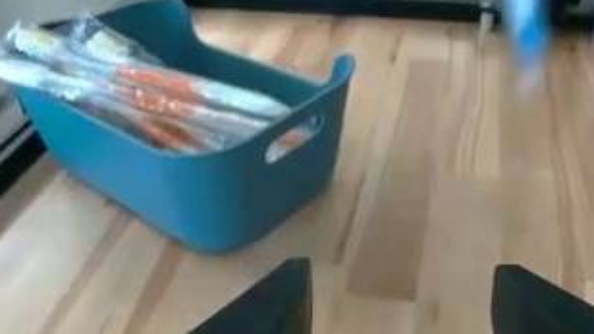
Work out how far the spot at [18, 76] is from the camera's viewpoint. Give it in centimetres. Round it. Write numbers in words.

thirty-six centimetres

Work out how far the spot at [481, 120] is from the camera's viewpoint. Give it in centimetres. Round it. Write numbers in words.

forty-six centimetres

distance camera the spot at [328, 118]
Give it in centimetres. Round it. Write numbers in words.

thirty-six centimetres

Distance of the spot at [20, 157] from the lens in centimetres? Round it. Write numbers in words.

forty-four centimetres

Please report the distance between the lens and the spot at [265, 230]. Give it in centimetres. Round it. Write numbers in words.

thirty-seven centimetres

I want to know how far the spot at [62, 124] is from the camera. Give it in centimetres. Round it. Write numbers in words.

thirty-eight centimetres

